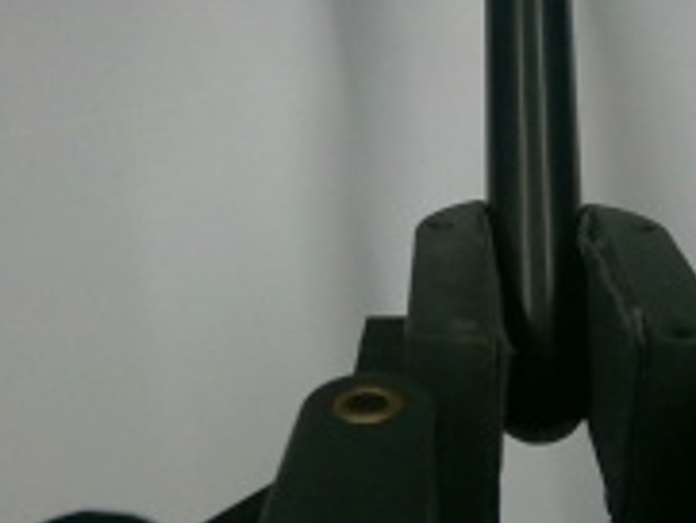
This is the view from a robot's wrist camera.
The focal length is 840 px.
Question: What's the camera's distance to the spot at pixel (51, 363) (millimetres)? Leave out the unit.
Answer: 174

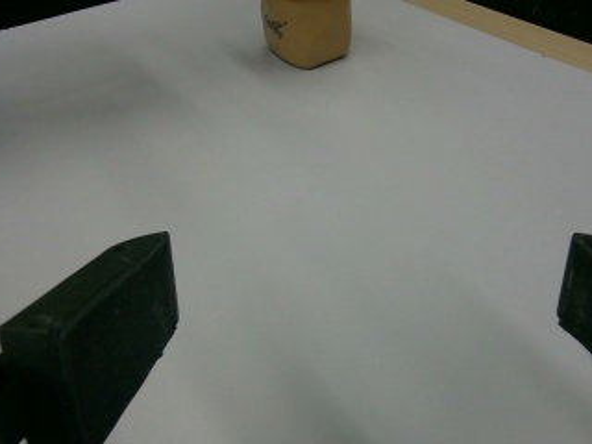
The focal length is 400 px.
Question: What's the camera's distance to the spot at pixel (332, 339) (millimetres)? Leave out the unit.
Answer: 182

